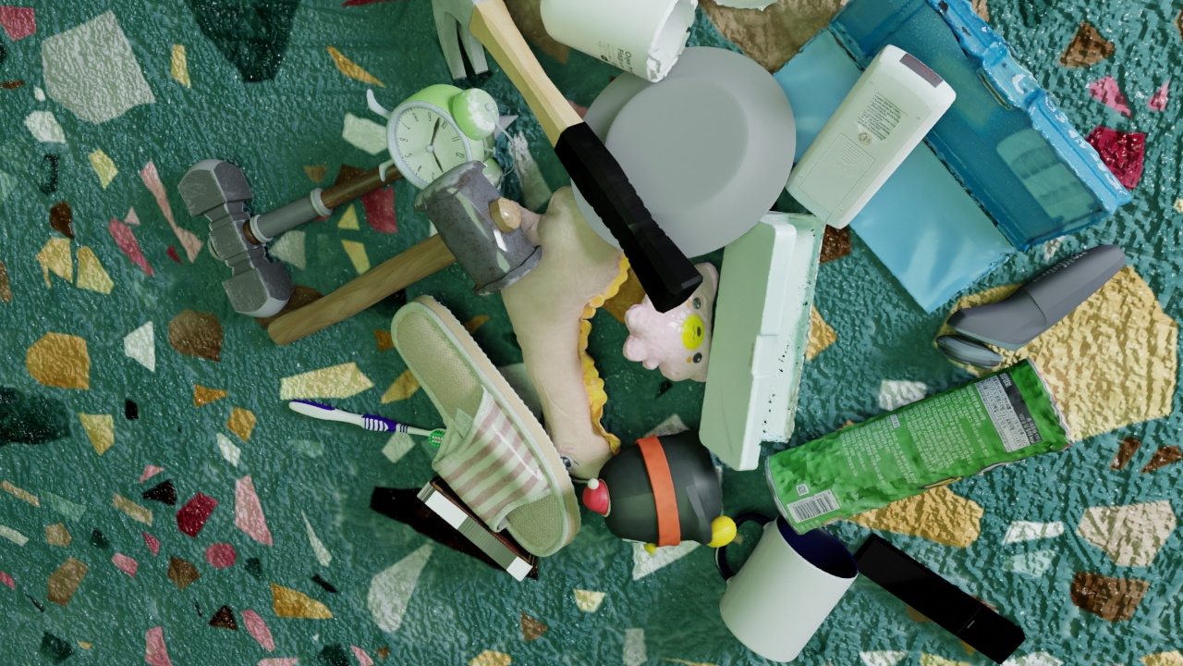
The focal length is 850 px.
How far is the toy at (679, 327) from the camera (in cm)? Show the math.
Endpoints: (699, 263), (699, 382)
Physical span ≈ 9.9 cm
Apparent span = 382 - 263 = 119 px
Distance = focal length * physical span / apparent span = 850 * 9.9 / 119 = 70.7 cm
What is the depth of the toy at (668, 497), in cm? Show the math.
Endpoints: (582, 491), (722, 491)
Physical span ≈ 11.9 cm
Apparent span = 722 - 582 = 140 px
Distance = focal length * physical span / apparent span = 850 * 11.9 / 140 = 72.2 cm
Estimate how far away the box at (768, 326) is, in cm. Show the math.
Endpoints: (778, 212), (739, 471)
Physical span ≈ 21.1 cm
Apparent span = sqrt((778 - 739)^2 + (471 - 212)^2) = 262 px
Distance = focal length * physical span / apparent span = 850 * 21.1 / 262 = 68.5 cm
